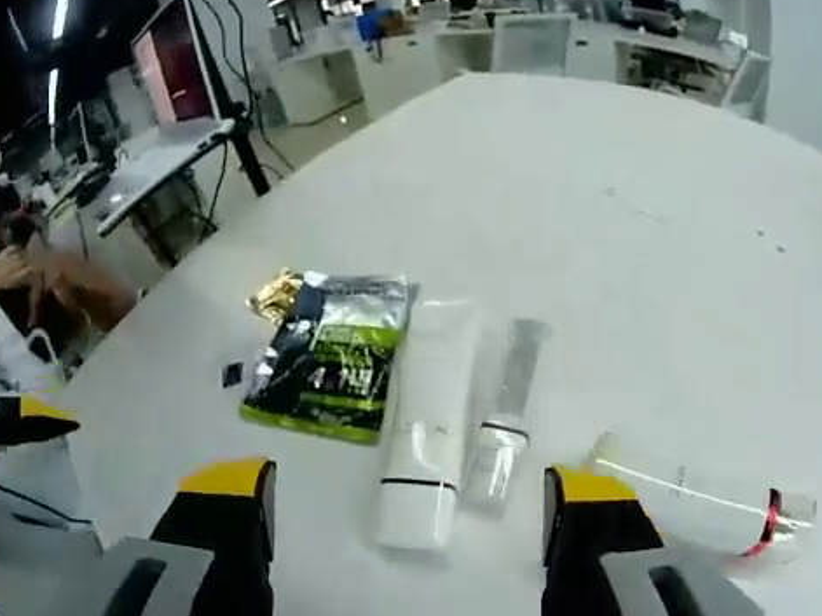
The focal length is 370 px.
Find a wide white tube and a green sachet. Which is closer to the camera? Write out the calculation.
Wide white tube: at (426, 421), depth ≈ 20.6 cm
Green sachet: at (332, 355), depth ≈ 28.8 cm
Compare the depths: 20.6 < 28.8
Closer to the camera: wide white tube
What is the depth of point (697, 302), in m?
0.235
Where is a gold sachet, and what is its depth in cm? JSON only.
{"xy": [274, 292], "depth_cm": 36.5}
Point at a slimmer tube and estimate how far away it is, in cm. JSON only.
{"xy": [501, 407], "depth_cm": 19.8}
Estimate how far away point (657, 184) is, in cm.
35.9
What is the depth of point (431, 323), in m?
0.284
